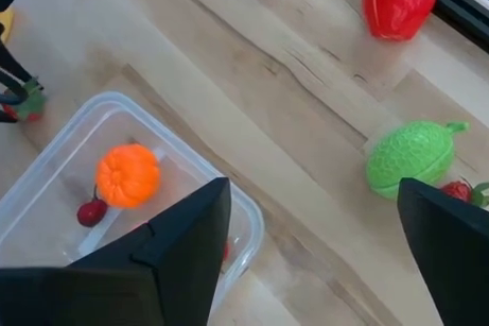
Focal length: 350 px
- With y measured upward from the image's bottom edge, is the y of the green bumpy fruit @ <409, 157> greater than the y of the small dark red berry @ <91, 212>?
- Yes.
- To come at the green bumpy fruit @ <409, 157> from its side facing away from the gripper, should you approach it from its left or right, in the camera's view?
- Right.
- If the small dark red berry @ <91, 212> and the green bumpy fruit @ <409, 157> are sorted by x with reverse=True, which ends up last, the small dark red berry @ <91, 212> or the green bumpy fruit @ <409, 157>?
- The small dark red berry.
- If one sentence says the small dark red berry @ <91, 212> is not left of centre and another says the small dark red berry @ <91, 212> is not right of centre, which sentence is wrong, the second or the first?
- The first.
